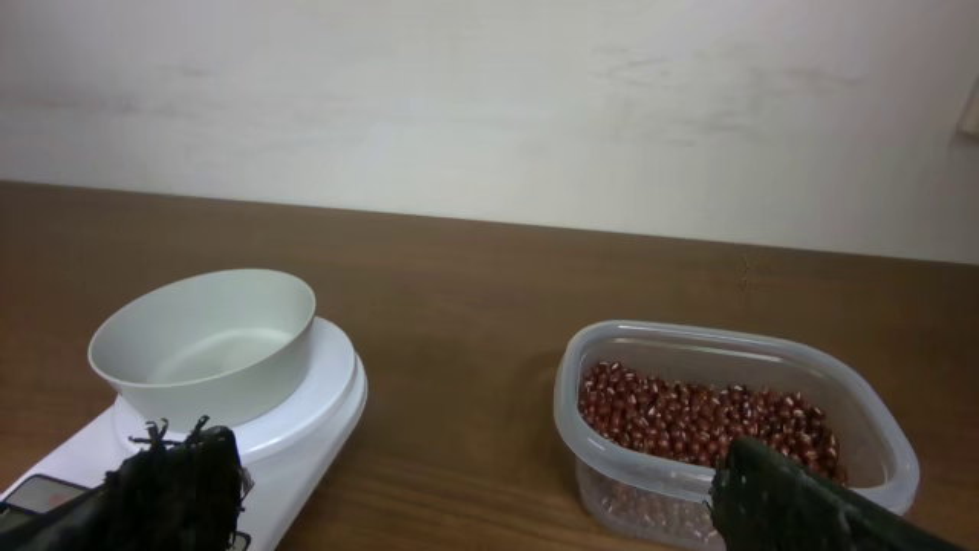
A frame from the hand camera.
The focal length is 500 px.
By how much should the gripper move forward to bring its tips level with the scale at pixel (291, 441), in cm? Ignoring sideways offset, the scale at pixel (291, 441) is ahead of the fingertips along the gripper's pointing direction by 14 cm.
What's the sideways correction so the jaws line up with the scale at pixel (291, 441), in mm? With respect to the gripper tips, the lateral displacement of the scale at pixel (291, 441) is 110 mm to the left.
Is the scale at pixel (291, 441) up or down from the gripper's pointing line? In the end effector's frame, the vertical direction toward the scale at pixel (291, 441) is down.
